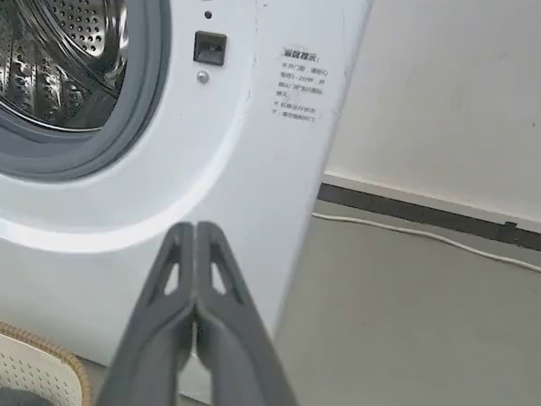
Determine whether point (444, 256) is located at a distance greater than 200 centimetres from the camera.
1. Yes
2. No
2
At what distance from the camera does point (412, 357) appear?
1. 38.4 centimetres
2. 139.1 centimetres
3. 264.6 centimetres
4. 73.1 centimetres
4
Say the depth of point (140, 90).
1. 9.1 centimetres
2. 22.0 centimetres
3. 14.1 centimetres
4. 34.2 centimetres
4
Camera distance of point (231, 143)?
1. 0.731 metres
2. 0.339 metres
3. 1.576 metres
2
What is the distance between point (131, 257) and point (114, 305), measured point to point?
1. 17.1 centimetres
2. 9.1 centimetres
2
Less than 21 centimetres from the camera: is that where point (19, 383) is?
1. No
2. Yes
1
